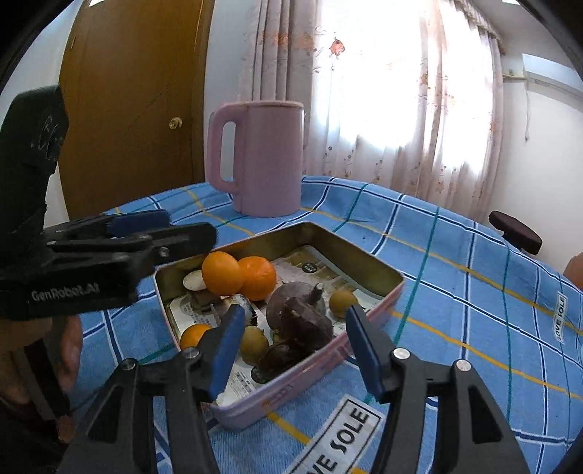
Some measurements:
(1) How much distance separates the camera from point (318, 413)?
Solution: 12.8 cm, roughly.
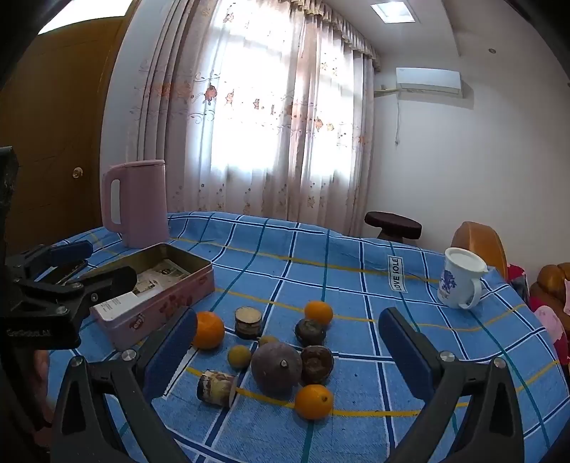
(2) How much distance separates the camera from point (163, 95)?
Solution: 78.0 cm, roughly.
